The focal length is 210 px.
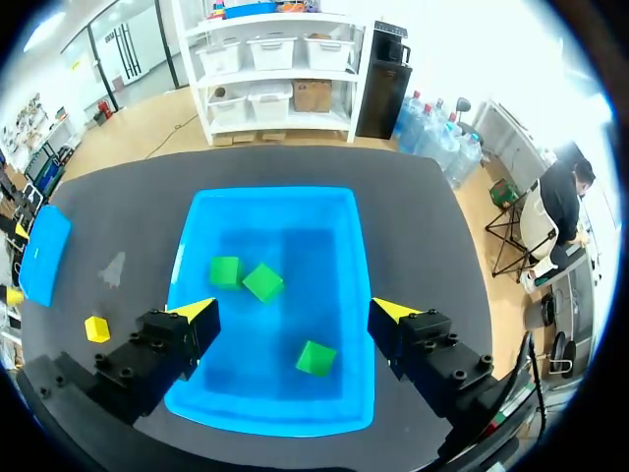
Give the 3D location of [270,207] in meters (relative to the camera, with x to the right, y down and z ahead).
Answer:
(-0.034, -0.023, 0.221)

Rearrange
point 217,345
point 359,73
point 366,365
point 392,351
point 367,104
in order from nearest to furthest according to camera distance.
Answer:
point 392,351 < point 366,365 < point 217,345 < point 359,73 < point 367,104

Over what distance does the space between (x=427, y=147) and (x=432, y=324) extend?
143.3 cm

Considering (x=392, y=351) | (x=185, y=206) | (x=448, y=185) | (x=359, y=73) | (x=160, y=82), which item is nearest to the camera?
(x=392, y=351)

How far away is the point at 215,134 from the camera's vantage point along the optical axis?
4.782ft

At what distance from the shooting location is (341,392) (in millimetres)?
164

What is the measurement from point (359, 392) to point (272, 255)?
0.578 feet

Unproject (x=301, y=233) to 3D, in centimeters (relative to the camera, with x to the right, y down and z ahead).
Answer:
(-0.1, 0.5, 25.8)

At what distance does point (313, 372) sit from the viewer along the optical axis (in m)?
0.153

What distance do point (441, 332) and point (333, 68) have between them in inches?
55.01

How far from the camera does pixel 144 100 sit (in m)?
2.277

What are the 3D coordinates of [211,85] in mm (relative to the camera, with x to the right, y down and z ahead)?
(-585, -937, 1016)

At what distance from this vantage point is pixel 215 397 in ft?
0.513

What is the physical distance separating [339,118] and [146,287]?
1.569 m

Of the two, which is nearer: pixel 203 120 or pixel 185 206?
pixel 185 206

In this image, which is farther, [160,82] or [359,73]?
[160,82]

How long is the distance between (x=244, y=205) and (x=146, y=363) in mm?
185

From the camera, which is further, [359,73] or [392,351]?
[359,73]

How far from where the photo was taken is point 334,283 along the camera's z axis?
226 millimetres

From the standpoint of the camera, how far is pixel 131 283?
0.720ft

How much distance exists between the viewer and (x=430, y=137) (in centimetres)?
105.2

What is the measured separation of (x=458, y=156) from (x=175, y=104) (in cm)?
301.7

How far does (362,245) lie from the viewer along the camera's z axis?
0.578 feet
